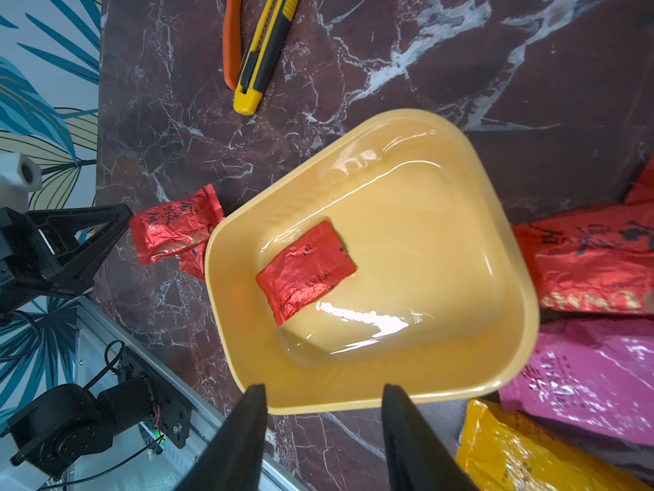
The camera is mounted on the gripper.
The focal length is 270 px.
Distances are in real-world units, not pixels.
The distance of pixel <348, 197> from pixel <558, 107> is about 155 mm.
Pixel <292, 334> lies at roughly 299 mm from the camera.
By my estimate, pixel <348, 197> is 254 mm from the camera.
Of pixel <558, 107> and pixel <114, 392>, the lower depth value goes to pixel <558, 107>.
